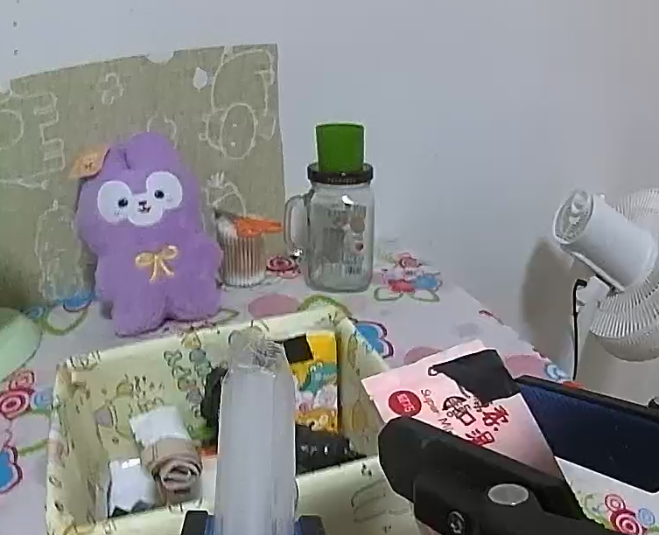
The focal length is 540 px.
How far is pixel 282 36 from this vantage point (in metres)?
0.625

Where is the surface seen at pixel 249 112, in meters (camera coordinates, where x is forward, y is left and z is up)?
(0.645, 0.092, 0.195)

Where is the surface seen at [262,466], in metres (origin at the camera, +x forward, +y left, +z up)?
(0.110, 0.014, -0.043)

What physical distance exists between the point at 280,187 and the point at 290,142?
0.202ft

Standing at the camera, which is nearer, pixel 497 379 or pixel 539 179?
pixel 497 379

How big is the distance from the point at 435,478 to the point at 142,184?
1.690 feet

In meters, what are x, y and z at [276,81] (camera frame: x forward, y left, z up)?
(0.644, 0.058, 0.234)

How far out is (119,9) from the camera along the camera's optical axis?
0.537 metres

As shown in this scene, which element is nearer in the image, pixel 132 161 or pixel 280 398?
pixel 280 398

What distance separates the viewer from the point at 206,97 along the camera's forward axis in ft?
2.020

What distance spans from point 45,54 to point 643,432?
631 millimetres

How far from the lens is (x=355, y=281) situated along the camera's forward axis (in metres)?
0.615

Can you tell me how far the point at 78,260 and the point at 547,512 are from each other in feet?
2.117

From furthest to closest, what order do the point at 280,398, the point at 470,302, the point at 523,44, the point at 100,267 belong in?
the point at 523,44 > the point at 470,302 > the point at 100,267 > the point at 280,398

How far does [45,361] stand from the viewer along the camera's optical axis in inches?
19.17

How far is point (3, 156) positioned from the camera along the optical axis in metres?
0.535

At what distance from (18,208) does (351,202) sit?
15.22 inches

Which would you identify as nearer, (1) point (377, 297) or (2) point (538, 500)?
(2) point (538, 500)

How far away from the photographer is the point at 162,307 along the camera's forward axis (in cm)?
53.3

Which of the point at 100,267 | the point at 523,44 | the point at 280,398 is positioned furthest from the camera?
the point at 523,44

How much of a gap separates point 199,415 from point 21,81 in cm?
44.4

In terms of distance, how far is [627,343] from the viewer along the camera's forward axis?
0.740 metres

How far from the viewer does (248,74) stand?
62.7cm
